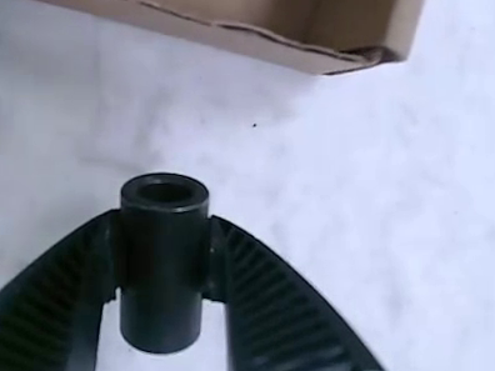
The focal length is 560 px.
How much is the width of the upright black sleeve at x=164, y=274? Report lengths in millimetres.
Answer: 21 millimetres wide.
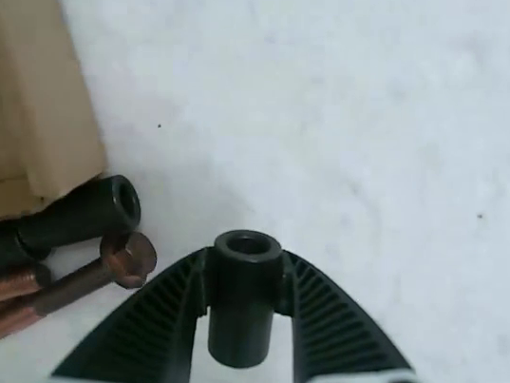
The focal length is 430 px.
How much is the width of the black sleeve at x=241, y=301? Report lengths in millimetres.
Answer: 20 millimetres wide.
